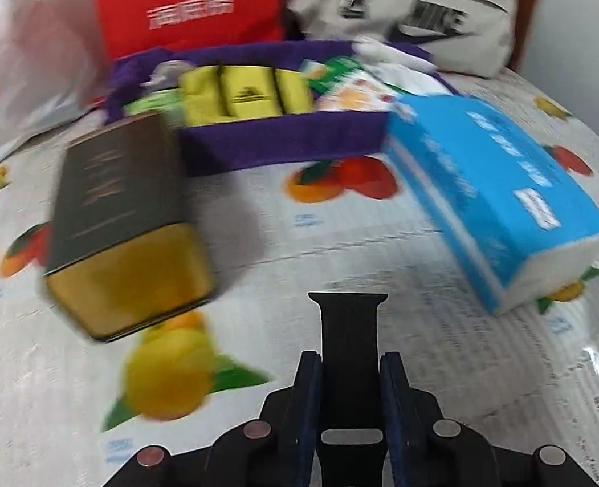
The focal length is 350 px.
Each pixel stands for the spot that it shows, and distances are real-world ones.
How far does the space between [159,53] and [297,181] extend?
10.56 inches

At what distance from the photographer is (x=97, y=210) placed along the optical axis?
14.4 centimetres

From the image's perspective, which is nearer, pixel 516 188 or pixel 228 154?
pixel 516 188

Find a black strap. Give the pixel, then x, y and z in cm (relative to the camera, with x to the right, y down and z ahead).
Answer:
(350, 368), at (1.7, 4.3, 11.6)

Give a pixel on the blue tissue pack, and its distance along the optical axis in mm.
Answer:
(492, 191), 159 mm

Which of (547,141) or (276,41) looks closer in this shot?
(547,141)

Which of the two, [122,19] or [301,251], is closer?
[301,251]

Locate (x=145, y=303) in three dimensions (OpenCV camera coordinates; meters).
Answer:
(-0.078, 0.028, 0.163)

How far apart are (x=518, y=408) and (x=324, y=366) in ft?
0.35

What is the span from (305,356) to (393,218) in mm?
137

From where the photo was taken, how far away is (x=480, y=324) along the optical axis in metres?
0.17

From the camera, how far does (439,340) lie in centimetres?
16.3

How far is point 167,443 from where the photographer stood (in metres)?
0.13

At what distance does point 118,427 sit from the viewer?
0.14m

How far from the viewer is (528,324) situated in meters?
0.17

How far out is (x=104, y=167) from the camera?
0.17 m

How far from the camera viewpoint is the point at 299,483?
0.207 feet

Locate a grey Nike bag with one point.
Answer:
[412,15]

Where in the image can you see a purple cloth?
(270, 140)

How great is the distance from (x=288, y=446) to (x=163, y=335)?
12.0 centimetres

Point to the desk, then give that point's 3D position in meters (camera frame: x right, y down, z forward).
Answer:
[298, 243], at (0.000, 0.000, 0.210)

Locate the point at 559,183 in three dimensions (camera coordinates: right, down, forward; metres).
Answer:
(0.149, -0.039, 0.161)
